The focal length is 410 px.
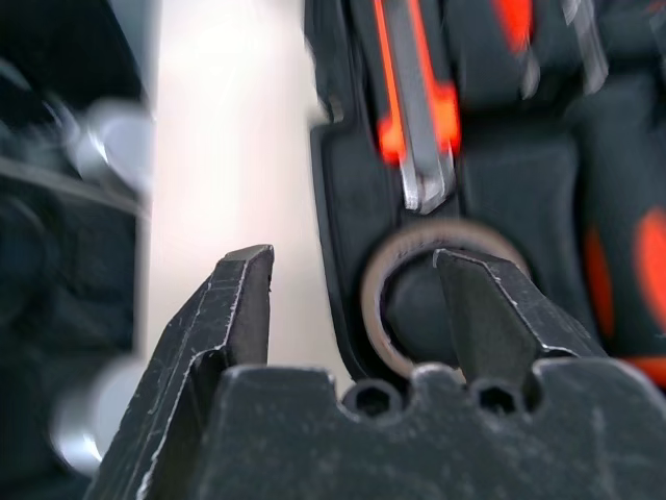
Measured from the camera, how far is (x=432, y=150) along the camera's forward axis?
5.30 inches

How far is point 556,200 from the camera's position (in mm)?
123

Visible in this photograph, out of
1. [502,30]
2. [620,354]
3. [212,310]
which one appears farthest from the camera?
[502,30]

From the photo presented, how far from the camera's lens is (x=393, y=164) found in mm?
142

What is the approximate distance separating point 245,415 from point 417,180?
0.099 meters

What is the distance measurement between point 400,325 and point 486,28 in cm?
10.8

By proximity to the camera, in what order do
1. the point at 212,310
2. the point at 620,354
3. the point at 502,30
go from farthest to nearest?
the point at 502,30 > the point at 620,354 > the point at 212,310

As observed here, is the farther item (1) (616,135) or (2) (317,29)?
(2) (317,29)

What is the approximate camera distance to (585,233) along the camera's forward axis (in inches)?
4.72

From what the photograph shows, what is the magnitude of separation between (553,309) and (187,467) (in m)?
0.065

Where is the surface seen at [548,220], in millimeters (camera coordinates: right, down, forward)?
(65, -8, 121)

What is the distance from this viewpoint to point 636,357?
106 millimetres

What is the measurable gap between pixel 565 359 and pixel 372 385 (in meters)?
0.029

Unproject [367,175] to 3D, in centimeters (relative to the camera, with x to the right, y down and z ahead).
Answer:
(1.3, -2.5, 14.2)

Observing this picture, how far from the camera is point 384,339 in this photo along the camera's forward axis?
120 millimetres

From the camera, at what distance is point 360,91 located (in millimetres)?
148

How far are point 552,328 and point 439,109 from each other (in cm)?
9.3

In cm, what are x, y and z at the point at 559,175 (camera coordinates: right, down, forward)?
(7.0, -2.2, 12.5)

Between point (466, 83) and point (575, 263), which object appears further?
point (466, 83)

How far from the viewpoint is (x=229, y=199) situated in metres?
0.179

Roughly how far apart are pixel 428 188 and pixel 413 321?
0.043 meters

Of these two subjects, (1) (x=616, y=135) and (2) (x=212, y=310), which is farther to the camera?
(1) (x=616, y=135)

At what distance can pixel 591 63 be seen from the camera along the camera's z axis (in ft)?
0.439
